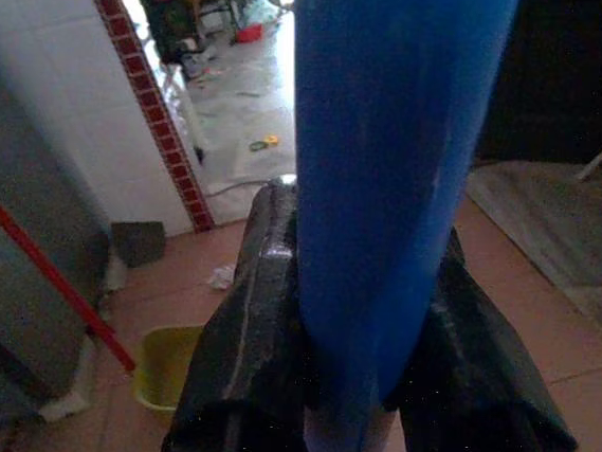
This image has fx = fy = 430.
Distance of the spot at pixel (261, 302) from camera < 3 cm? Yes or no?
No.
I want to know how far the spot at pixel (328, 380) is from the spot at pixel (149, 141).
It's about 132.4 cm.
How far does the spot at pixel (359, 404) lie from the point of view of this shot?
Estimated at 6.8 cm.
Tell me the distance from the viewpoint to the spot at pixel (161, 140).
Maybe 128.1 cm.
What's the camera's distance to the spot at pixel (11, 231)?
It's about 71.3 cm away.
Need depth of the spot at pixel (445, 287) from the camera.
Somewhere near 6.4 cm.
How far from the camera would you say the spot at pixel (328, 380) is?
About 6.6 cm from the camera.
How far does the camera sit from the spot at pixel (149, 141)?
The camera is 128.0 cm from the spot at pixel (149, 141).
